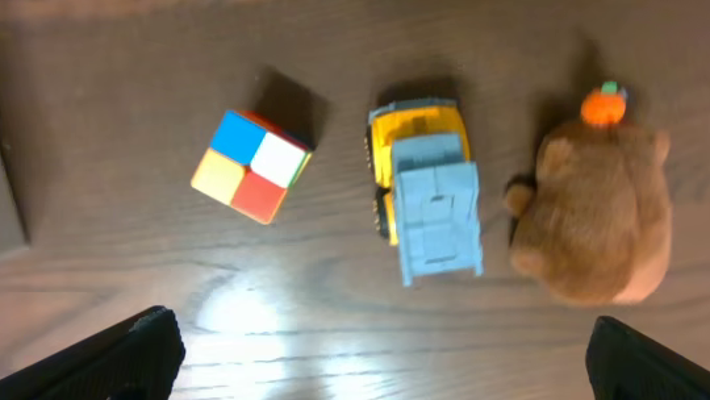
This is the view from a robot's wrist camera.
From where the picture was taken, the spot at pixel (239, 7) is about 278 mm away.
The picture puts the spot at pixel (0, 275) at a depth of 312 mm.
A string stretched from the spot at pixel (0, 275) to the spot at pixel (90, 159) would measure 107 mm.
A straight line from the spot at pixel (137, 330) to the spot at pixel (239, 7) would be 248 mm long.
The camera sees the spot at pixel (527, 373) at a depth of 321 mm.
